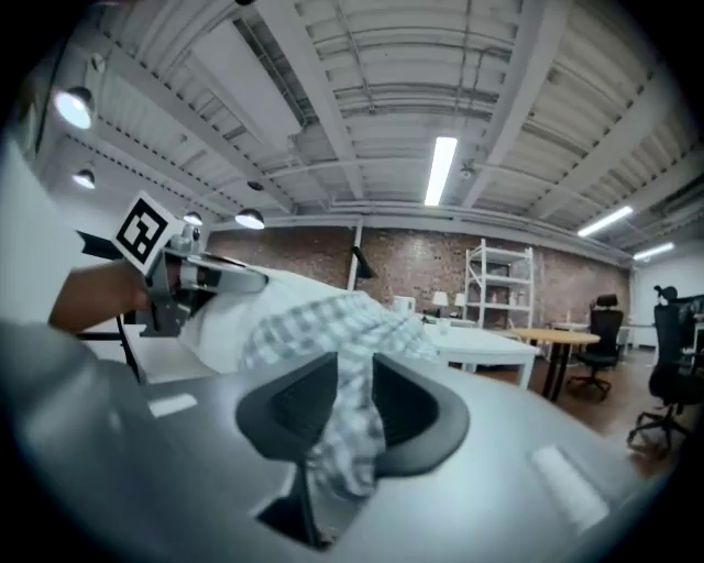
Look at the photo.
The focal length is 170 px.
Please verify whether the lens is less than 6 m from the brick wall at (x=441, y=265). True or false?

true

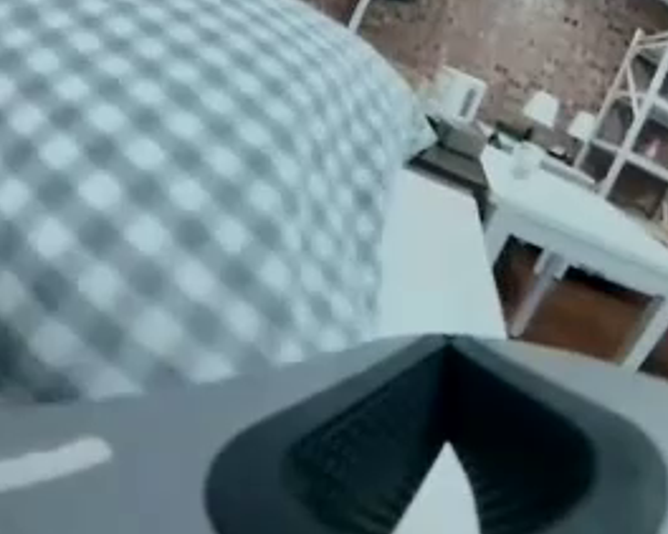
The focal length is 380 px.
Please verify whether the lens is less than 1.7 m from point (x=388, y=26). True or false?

false

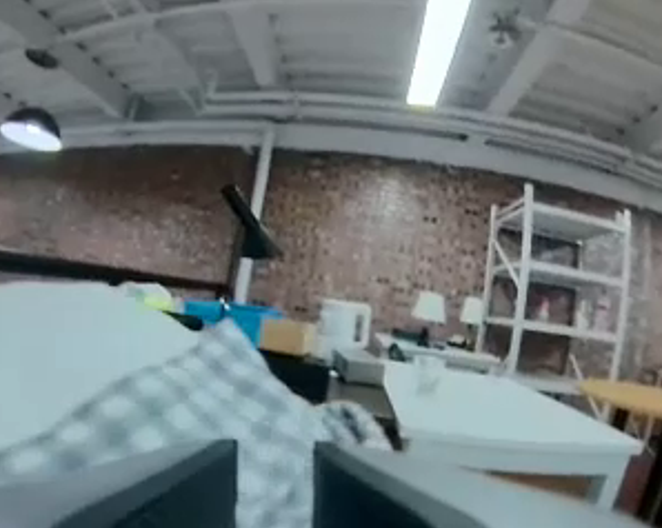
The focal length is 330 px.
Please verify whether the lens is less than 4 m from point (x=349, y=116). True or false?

true

